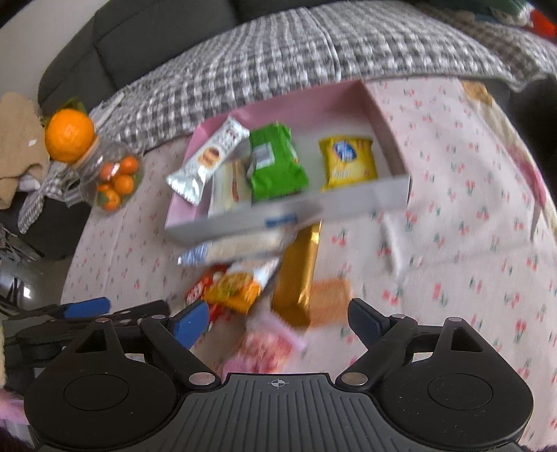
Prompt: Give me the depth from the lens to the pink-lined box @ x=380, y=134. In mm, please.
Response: 266 mm

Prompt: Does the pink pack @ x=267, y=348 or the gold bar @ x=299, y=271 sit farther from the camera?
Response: The gold bar

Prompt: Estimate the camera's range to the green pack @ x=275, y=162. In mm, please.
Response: 253 mm

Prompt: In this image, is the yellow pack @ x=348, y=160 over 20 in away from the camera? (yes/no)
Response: No

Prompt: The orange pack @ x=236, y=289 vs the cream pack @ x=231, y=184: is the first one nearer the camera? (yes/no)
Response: Yes

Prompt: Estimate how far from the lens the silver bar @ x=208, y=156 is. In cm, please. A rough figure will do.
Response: 30 cm

